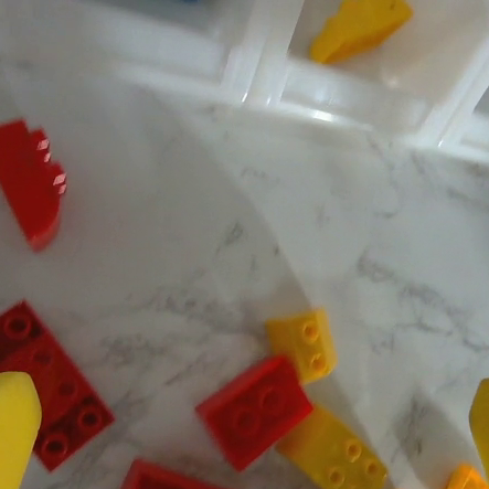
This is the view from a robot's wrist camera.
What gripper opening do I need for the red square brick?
5 cm.
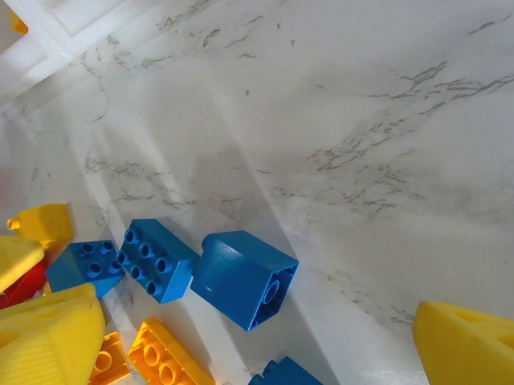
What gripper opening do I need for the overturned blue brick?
5 cm.
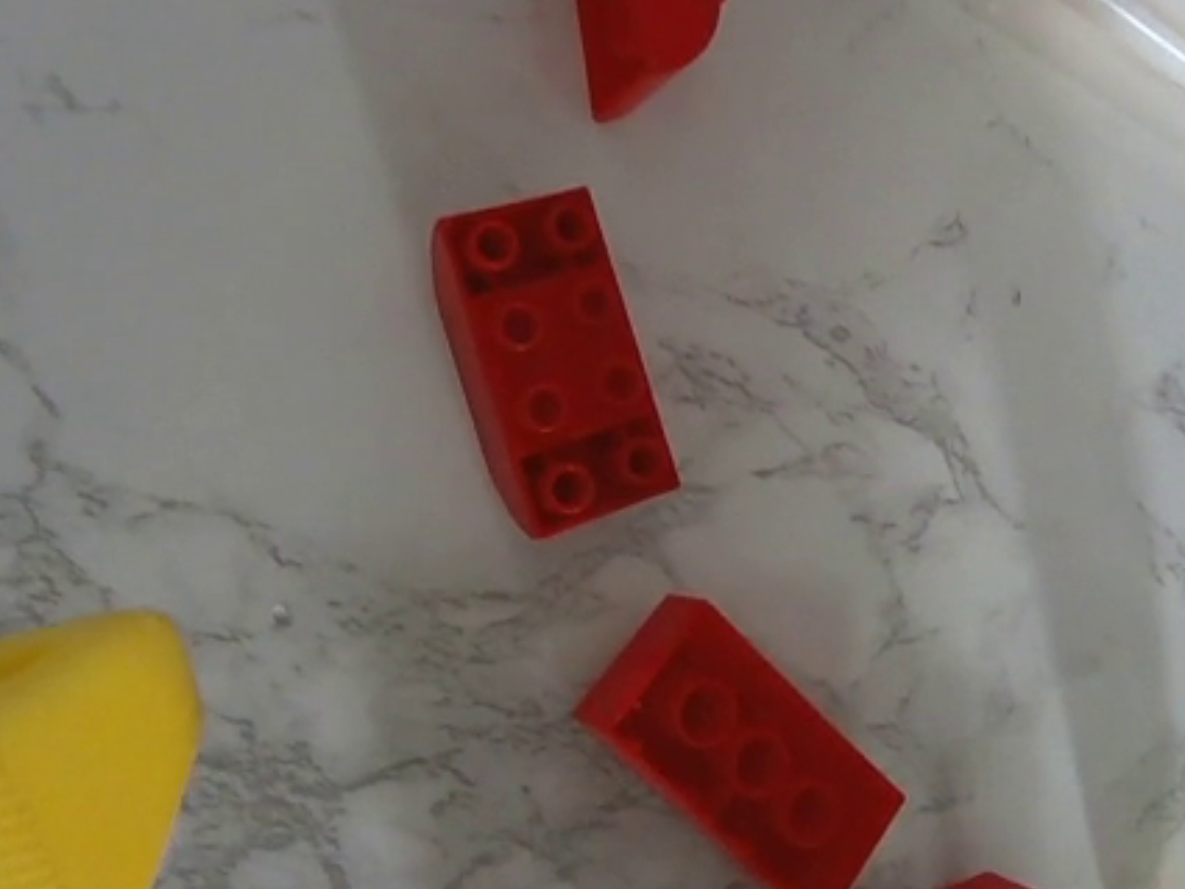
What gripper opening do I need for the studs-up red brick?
3 cm.
